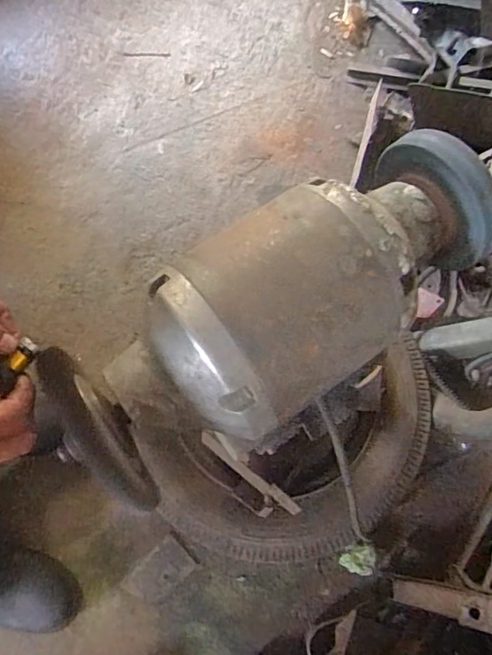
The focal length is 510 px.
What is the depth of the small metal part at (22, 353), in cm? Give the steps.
Opposite edges: (33, 341), (11, 370)
Physical size ≈ 2.7 cm
Size in the image = √((33 - 11)² + (370 - 341)²) = 36 px
Depth = focal length · physical size / size in the image = 510 · 2.7 / 36 = 38.2 cm
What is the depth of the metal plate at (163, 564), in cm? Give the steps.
Opposite edges: (131, 595), (183, 546)
Physical size ≈ 11.9 cm
Size in the image = √((183 - 131)² + (595 - 546)²) = 71 px
Depth = focal length · physical size / size in the image = 510 · 11.9 / 71 = 85.5 cm
